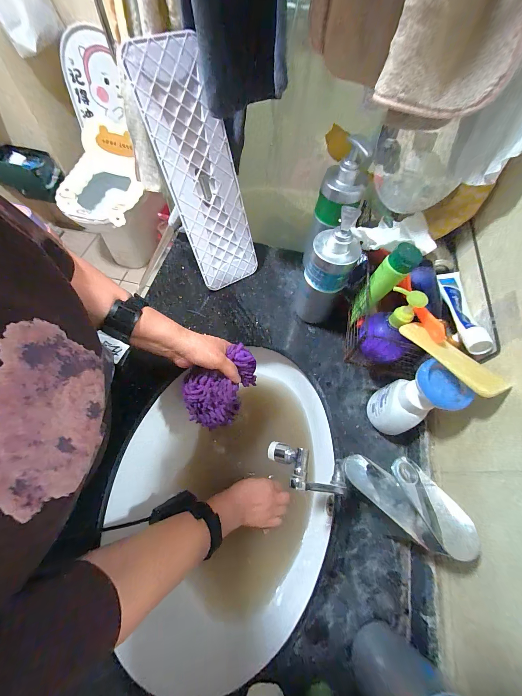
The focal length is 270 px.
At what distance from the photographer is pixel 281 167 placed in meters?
1.273

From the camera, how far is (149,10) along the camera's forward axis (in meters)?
0.381

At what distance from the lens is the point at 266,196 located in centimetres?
132.6

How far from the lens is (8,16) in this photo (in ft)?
3.052

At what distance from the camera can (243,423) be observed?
1.802ft

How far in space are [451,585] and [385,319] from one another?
0.337m

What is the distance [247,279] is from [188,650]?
2.032 feet

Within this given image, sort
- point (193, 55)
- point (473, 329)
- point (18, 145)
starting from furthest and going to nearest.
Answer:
1. point (18, 145)
2. point (193, 55)
3. point (473, 329)

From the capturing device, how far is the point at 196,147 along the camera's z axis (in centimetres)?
43.6

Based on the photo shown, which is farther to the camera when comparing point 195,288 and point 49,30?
point 49,30

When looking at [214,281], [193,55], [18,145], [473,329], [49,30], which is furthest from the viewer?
[18,145]

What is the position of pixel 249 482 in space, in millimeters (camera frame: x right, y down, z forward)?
(-20, 247, 489)

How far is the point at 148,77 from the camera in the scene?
376mm

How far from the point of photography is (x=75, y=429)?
0.757ft

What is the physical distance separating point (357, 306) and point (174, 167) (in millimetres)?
375

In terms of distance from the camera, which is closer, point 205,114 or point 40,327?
point 40,327

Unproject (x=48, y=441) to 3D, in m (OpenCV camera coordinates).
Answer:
(-0.167, 0.074, 0.209)

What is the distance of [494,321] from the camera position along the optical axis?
0.339 metres

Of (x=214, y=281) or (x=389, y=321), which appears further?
(x=214, y=281)

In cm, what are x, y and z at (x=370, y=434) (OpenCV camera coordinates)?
(18.8, 14.9, 45.8)

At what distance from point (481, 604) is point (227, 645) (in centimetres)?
32.8

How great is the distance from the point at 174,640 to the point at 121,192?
1723 millimetres

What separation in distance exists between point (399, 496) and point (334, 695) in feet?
0.762
